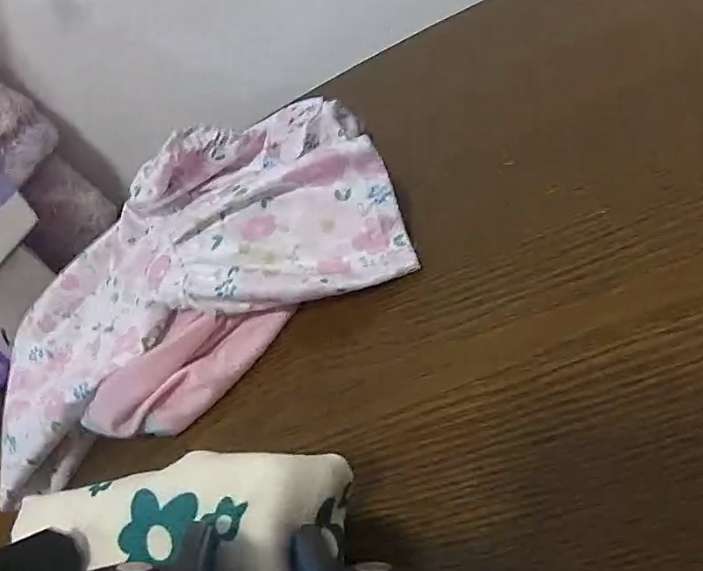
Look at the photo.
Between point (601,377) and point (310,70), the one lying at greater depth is point (310,70).
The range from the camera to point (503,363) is 212 mm.
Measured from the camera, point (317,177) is 298 mm away.
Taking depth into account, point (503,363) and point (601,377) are 36 mm apart.
